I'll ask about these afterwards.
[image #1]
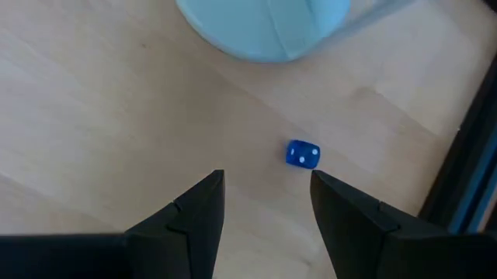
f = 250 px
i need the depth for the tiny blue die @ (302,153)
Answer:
Approx. 13.5 cm.
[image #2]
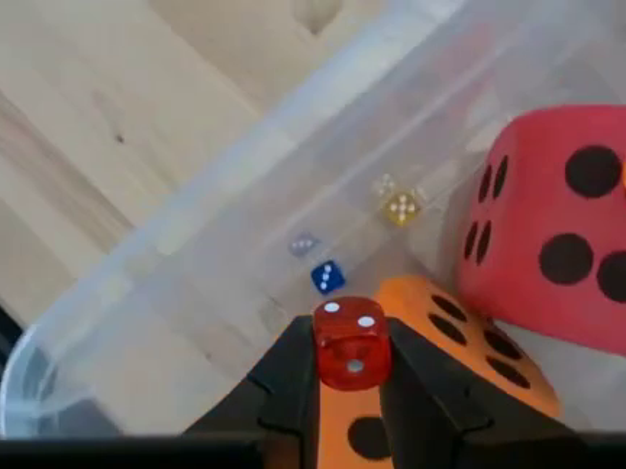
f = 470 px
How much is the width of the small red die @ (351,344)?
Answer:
Approx. 1.4 cm.
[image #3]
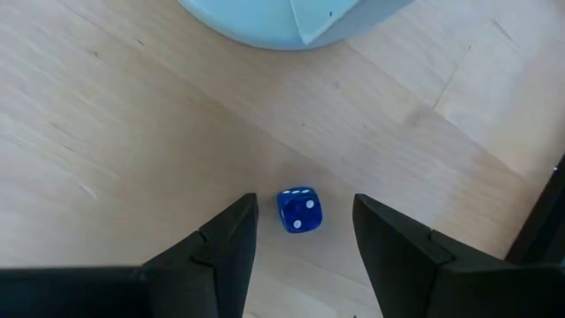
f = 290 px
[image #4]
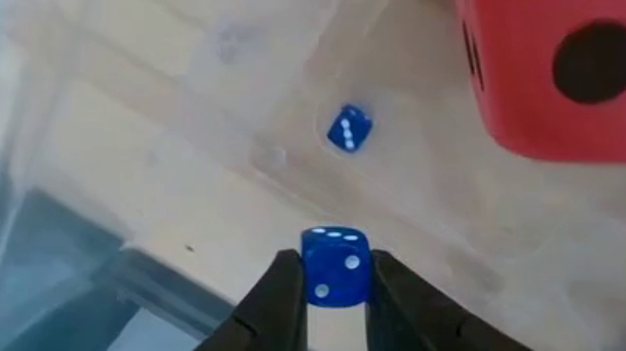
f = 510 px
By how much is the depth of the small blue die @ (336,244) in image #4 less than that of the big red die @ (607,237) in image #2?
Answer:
5.0 cm.
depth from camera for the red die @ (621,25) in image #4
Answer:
Approx. 10.1 cm.
